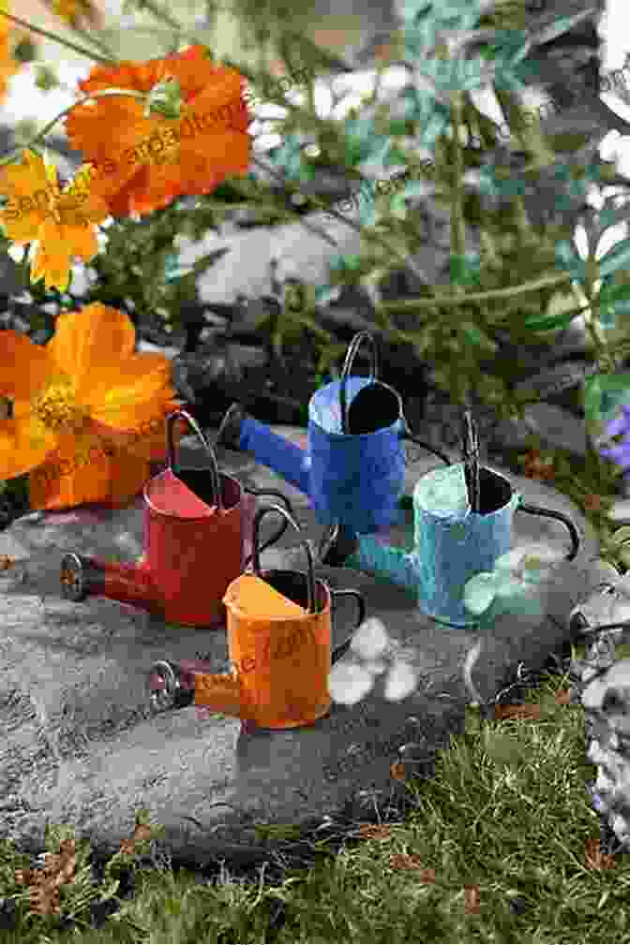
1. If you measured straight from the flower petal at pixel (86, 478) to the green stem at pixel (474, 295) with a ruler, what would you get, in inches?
Looks like 5.8 inches.
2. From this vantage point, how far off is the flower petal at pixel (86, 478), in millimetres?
754 millimetres from the camera.
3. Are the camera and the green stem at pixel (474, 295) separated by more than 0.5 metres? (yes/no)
Yes.
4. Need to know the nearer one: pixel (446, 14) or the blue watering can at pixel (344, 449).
Pretty sure it's the blue watering can at pixel (344, 449).
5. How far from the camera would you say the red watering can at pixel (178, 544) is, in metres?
It's 0.693 metres away.
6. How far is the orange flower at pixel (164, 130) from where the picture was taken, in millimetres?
The camera is 722 millimetres from the orange flower at pixel (164, 130).
